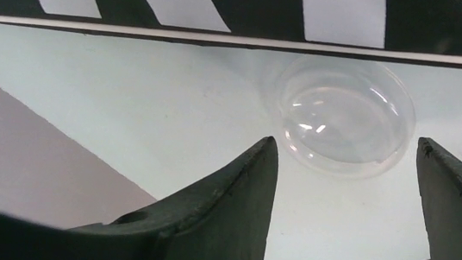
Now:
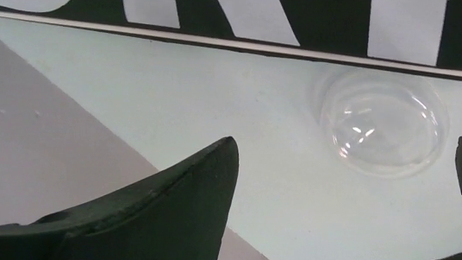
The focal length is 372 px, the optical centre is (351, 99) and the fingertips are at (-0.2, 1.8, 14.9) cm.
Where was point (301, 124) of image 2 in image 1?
[255, 121]
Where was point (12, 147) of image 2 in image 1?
out of view
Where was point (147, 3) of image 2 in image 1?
out of view
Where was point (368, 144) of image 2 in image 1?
[325, 142]
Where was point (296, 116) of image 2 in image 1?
[248, 112]
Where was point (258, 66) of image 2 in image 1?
[199, 56]
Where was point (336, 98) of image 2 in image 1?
[287, 91]
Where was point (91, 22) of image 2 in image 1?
[7, 16]
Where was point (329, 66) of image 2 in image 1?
[272, 53]
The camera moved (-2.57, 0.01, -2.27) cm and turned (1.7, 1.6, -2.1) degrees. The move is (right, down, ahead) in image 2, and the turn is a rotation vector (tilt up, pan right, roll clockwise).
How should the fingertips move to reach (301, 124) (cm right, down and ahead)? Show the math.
In image 1: (255, 121)
Lens distortion: small
Without the rotation = (255, 121) rotated by (-1.7, -1.6, 2.1) degrees = (243, 129)
Disparity in x = 243 - 301 = -58 px
Pixels from centre = 243 - 351 = -108 px
Depth = (focal length * move right - pixels from centre * move ahead) / disparity = (372 * (-2.57) - (-108) * (-2.27)) / (-58) = (-956.04 - 245.16) / (-58) = -1201.2 / (-58) = 20.7 cm
Right of the camera = (x - centre x) * depth / focal length = (301 - 351) * 20.7 / 372 = -2.8 cm
Down from the camera = (y - centre y) * depth / focal length = (124 - 99) * 20.7 / 372 = 1.4 cm
Offset = (right, down, depth) - fingertips = (-2.8, 1.4, 20.7) - (-0.2, 1.8, 14.9) = (-2.6, -0.4, 5.8) cm
Between the fingers? no
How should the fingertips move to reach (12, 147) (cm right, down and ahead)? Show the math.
In image 1: out of view, so can't triangulate
Estimated depth: about 26.0 cm
Right of the camera: about -24.0 cm
Down from the camera: about 3.4 cm
Offset = (right, down, depth) - fingertips = (-24.0, 3.4, 26.0) - (-0.2, 1.8, 14.9) = (-23.8, 1.6, 11.1) cm
Between the fingers? no
